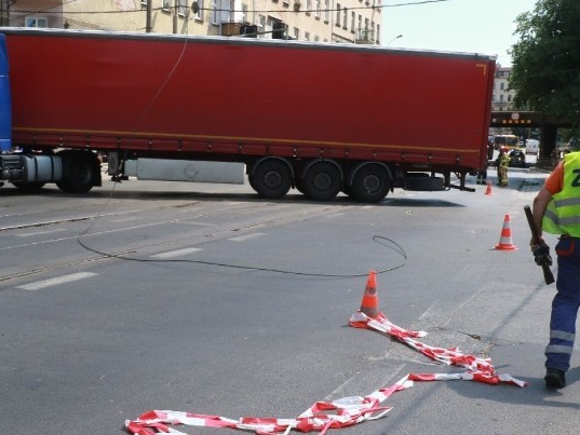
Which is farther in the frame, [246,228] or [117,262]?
[246,228]

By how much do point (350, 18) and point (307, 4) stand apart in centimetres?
1248

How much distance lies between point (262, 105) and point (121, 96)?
358cm

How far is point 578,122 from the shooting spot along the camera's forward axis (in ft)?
127

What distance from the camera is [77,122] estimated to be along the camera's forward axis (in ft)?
64.4

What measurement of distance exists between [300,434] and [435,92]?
1710cm

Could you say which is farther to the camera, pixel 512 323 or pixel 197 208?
pixel 197 208

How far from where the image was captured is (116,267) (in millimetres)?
9249

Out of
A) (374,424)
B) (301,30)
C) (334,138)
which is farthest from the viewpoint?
(301,30)

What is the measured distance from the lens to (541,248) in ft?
18.6

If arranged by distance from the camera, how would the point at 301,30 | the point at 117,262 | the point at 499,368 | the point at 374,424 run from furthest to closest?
the point at 301,30 > the point at 117,262 > the point at 499,368 > the point at 374,424

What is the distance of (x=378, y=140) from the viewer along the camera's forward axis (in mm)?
20631

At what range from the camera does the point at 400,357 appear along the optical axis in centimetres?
582

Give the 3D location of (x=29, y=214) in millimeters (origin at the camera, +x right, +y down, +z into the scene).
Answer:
(-5006, -66, 14835)

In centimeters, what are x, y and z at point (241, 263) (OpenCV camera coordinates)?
(-61, 58, 989)

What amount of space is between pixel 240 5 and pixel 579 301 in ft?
150

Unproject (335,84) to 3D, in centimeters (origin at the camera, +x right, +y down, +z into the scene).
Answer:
(113, -336, 2019)

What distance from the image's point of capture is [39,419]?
4.19 meters

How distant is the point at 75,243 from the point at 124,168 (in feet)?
31.3

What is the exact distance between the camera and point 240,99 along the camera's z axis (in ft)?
65.6

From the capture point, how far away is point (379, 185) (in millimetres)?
21038

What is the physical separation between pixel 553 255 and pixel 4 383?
9130 millimetres

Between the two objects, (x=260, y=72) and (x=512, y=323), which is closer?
(x=512, y=323)
